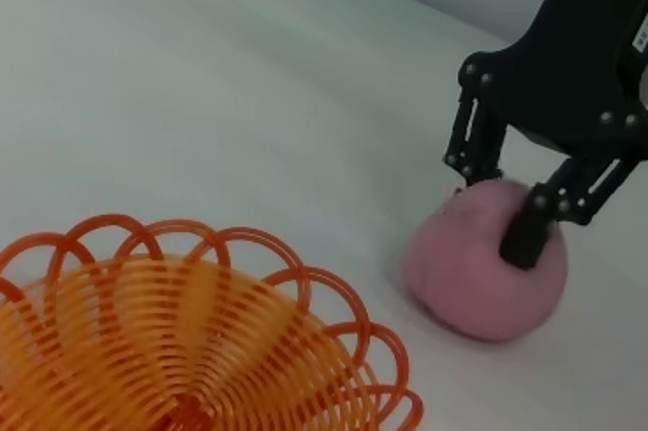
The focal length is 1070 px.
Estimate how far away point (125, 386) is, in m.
0.31
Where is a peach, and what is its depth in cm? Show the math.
Location: (471, 282)
Edges: (437, 211), (545, 319)
Size in pixels = √((545 - 437)² + (319 - 211)²) = 153 px
Real size ≈ 5.6 cm
Distance = focal length × real size / size in pixels = 1070 × 5.6 / 153 = 39.2 cm
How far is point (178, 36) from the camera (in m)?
0.61
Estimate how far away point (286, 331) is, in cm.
33.7
